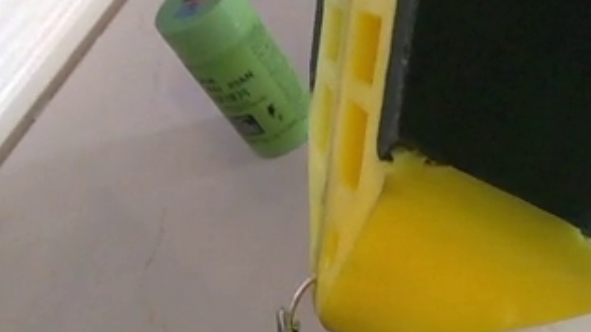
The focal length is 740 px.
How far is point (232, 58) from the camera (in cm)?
39.6
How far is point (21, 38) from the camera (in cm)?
66.3
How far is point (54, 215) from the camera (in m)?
0.525
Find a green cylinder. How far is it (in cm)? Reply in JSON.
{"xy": [209, 23], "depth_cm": 38.2}
